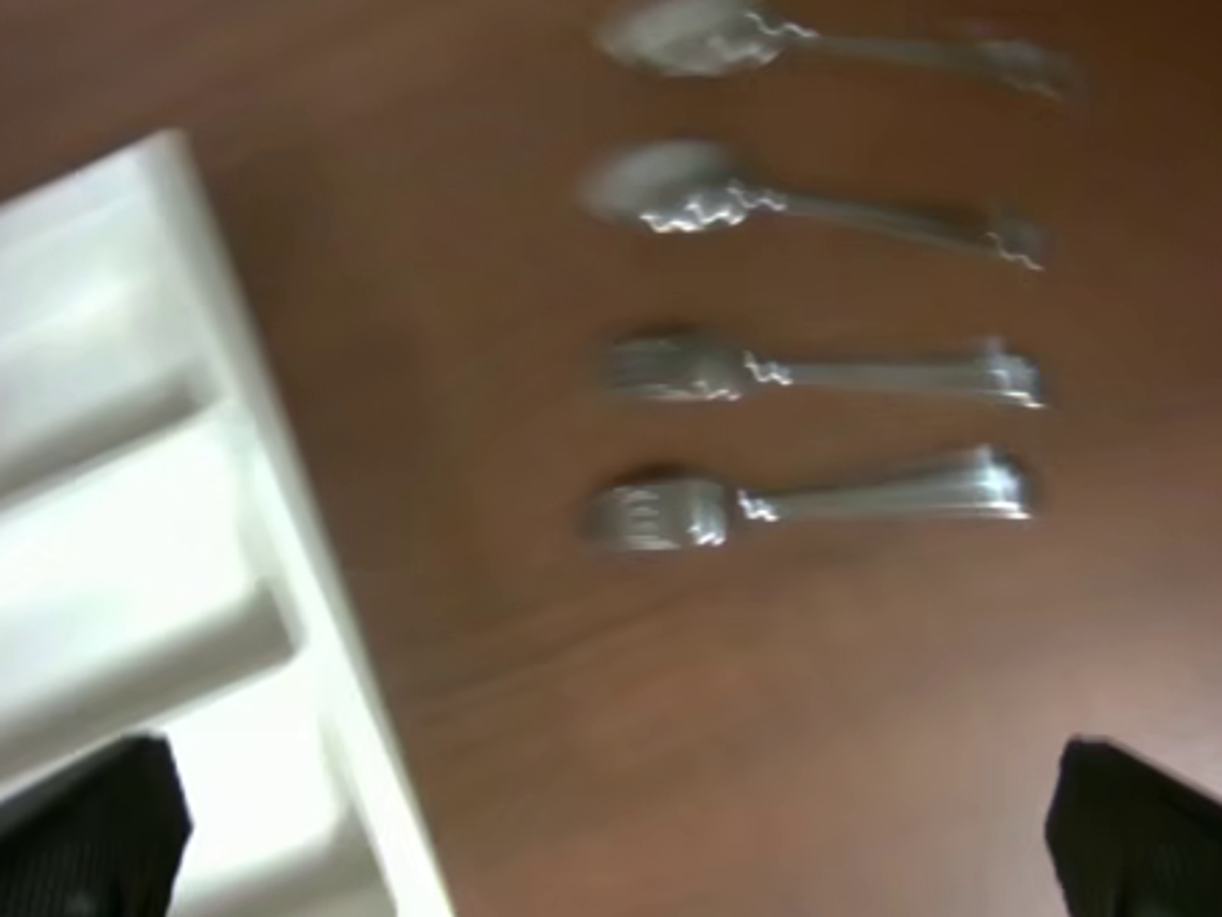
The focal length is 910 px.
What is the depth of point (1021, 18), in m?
0.40
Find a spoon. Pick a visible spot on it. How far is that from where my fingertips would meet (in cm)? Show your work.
Where the fingertips would meet: pixel (603, 782), depth ≈ 9.5 cm
Spoon: pixel (674, 186), depth ≈ 39.8 cm
Forward = object depth - fingertip depth = 39.8 - 9.5 = 30.3 cm
Right of the fingertips ≈ 3.0 cm
Down from the fingertips ≈ -14.9 cm
Straight-line distance = √(forward² + right² + down²) = √(30.3² + 3.0² + (-14.9)²) = 33.9 cm
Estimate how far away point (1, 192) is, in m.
0.43
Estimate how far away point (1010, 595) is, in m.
0.36
